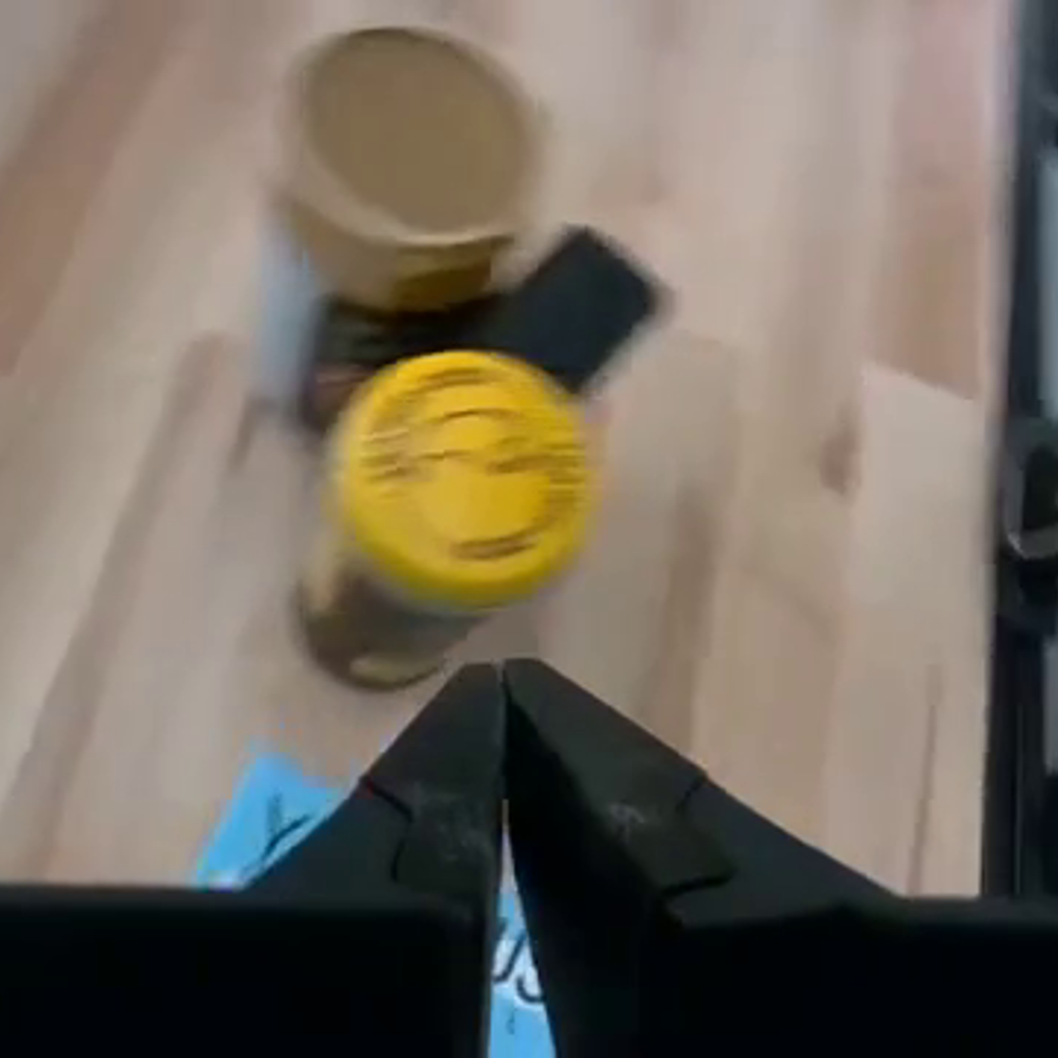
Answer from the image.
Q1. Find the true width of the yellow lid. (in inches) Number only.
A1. 1.9

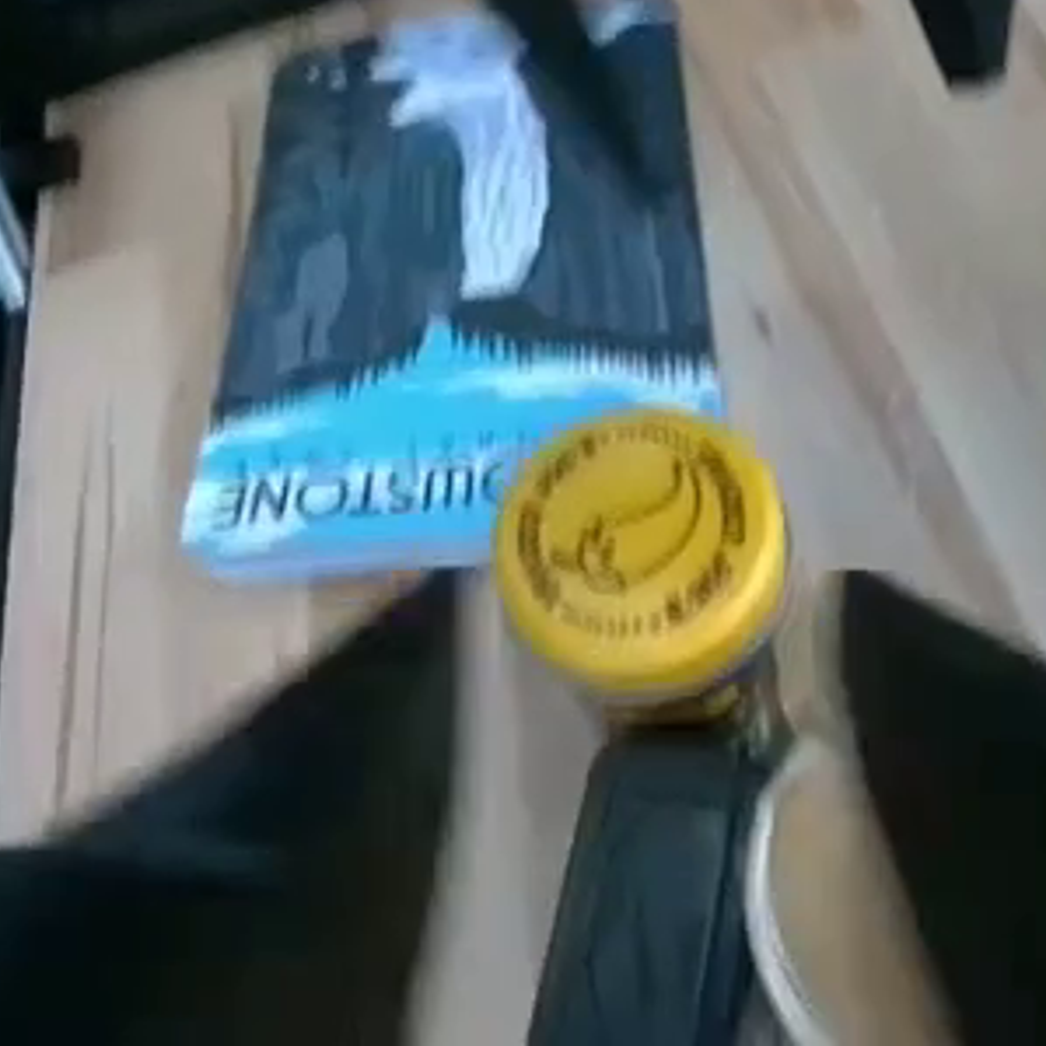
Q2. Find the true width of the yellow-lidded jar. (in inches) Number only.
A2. 1.9

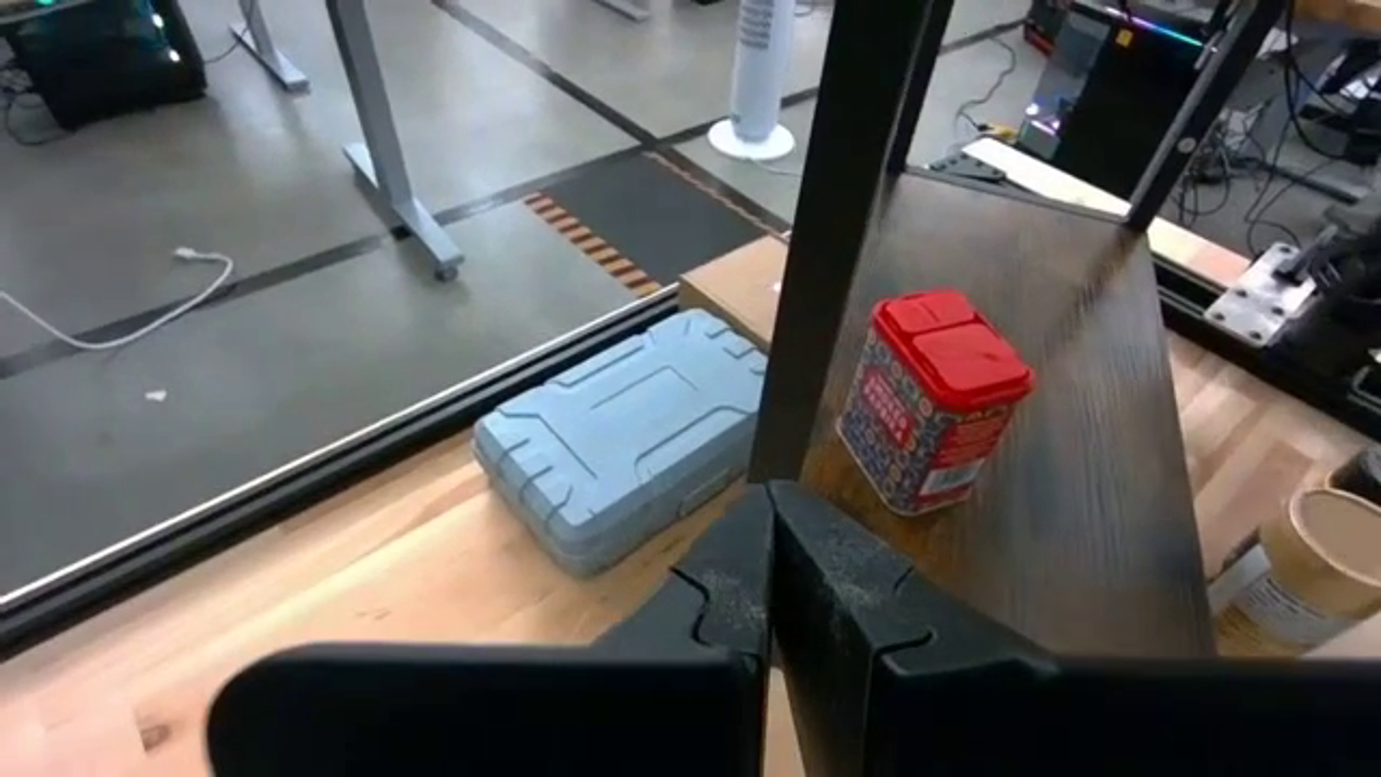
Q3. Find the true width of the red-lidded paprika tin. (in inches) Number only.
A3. 2.7

